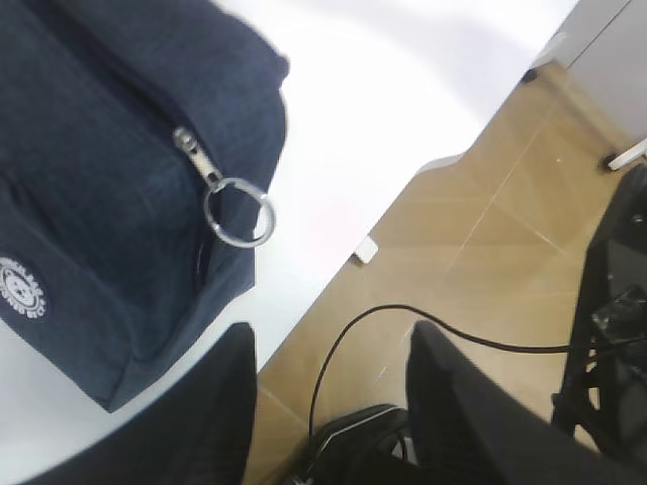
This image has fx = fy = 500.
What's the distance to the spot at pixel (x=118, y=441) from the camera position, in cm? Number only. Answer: 7.1
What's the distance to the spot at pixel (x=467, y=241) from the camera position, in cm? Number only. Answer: 129.8
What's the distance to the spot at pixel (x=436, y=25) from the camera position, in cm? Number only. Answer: 52.2
